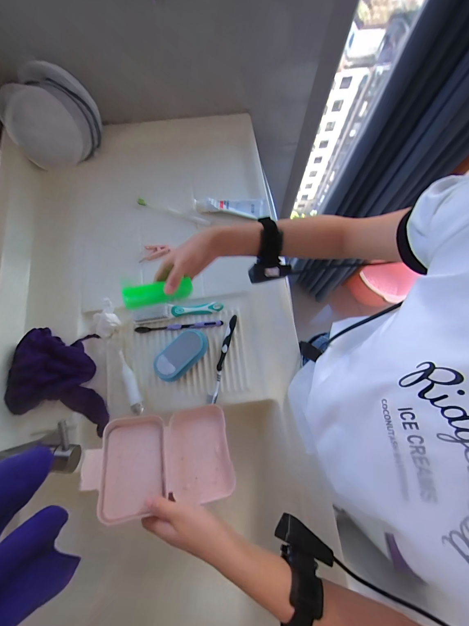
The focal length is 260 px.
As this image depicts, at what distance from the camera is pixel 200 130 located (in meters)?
0.684

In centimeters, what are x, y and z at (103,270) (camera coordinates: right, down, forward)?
(-36.5, -11.8, 72.9)

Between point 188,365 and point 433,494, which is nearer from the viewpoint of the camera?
point 433,494

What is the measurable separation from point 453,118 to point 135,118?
80.5 cm

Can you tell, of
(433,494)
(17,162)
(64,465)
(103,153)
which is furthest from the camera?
(103,153)

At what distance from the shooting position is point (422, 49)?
0.495 metres

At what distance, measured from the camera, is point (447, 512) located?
0.182 m

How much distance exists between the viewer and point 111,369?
0.534 metres

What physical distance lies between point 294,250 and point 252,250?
0.072m

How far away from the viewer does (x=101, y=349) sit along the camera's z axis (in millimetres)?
541

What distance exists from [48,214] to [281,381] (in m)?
0.685

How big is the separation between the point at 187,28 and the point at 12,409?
2.974 ft

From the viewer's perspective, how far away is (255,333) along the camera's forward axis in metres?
0.544

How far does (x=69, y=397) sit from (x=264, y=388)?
37.2 centimetres

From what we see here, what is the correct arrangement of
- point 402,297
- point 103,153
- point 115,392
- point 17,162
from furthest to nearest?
point 402,297 > point 103,153 > point 17,162 > point 115,392

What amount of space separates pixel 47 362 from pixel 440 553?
58.2cm

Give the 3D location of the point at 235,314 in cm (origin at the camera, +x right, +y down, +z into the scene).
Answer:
(0.1, 0.2, 55.3)

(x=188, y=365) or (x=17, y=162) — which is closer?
(x=188, y=365)

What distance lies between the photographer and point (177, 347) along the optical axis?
19.14 inches

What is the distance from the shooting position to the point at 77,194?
69.7 cm

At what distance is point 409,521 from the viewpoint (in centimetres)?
20.5

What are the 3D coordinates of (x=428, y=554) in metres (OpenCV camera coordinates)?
(0.141, 0.175, 0.190)
